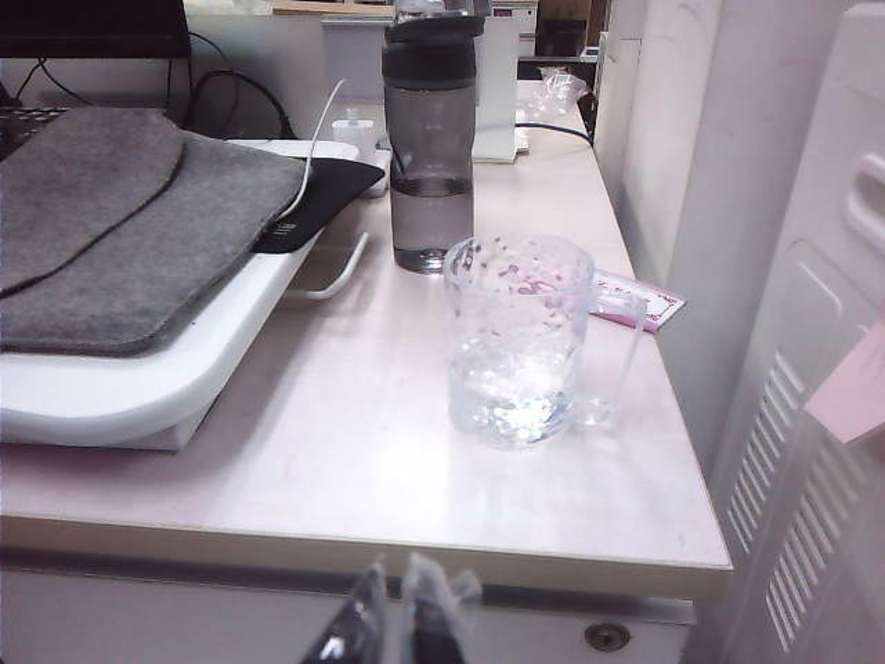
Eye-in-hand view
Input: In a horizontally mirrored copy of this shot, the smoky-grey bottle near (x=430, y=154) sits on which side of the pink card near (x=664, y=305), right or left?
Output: right
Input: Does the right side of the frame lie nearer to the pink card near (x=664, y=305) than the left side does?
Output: yes
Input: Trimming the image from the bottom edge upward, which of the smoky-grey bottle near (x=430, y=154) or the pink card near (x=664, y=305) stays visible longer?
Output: the smoky-grey bottle
